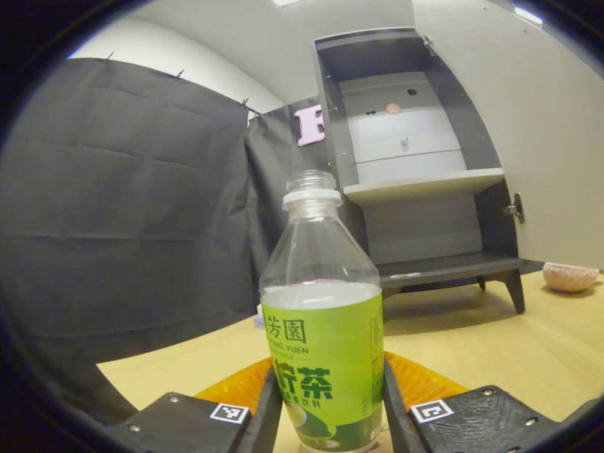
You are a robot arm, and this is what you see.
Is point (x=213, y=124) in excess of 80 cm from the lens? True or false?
true
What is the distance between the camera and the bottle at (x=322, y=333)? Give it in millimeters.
It's 80 mm away.
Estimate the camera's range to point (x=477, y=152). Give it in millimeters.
It's about 471 mm away.
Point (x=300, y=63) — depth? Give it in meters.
Approximately 2.055 m.
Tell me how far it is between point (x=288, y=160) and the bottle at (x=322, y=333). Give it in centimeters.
Approximately 132.0 cm.
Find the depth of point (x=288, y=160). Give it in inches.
The camera is 51.3 in from point (x=288, y=160).
